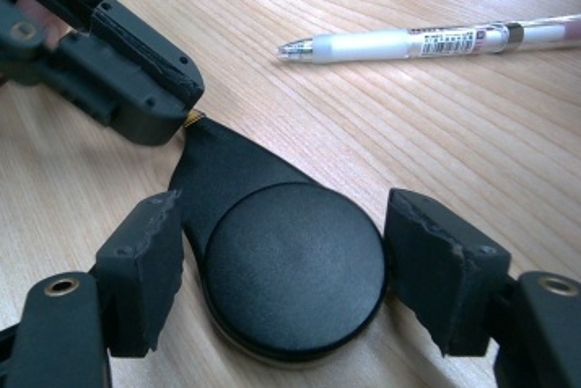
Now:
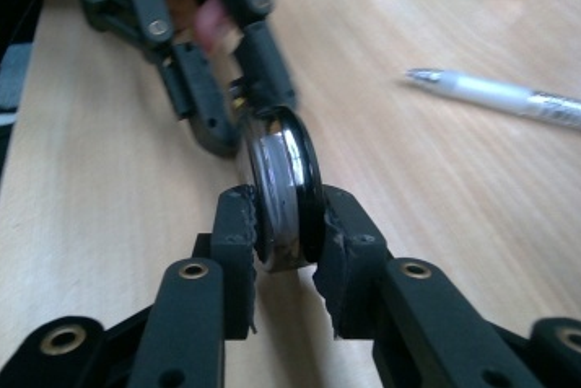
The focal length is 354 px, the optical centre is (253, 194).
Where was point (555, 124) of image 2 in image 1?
[442, 57]
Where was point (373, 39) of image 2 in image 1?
[236, 22]
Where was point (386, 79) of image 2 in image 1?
[261, 63]
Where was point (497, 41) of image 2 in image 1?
out of view
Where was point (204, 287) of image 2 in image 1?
on the gripper
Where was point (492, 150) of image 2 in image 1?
[391, 107]
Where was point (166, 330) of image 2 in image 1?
on the gripper
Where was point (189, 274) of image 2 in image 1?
on the gripper
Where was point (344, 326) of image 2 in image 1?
on the gripper
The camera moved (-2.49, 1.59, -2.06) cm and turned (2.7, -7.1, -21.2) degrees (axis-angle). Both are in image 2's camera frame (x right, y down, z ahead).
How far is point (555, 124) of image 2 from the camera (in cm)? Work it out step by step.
In image 1: (442, 57)
Lens distortion: small
With the camera's turn undone = (442, 57) rotated by (-2.7, 7.1, 21.2) degrees = (537, 156)
Shift in y = 156 - 124 = 32 px
Pixels from centre = 156 - 194 = -38 px
Depth = (focal length * move down - pixels from centre * move ahead) / shift = (354 * 1.59 - (-38) * (-2.06)) / 32 = (562.86 - 78.28) / 32 = 484.58 / 32 = 15.1 cm
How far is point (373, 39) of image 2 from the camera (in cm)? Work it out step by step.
In image 1: (236, 22)
Lens distortion: small
With the camera's turn undone = (236, 22) rotated by (-2.7, 7.1, 21.2) degrees = (339, 53)
Shift in x = 339 - 373 = -34 px
Pixels from centre = 339 - 253 = 86 px
Depth = (focal length * move right - pixels from centre * move ahead) / shift = (354 * (-2.49) - 86 * (-2.06)) / (-34) = (-881.46 - (-177.16)) / (-34) = -704.3 / (-34) = 20.7 cm
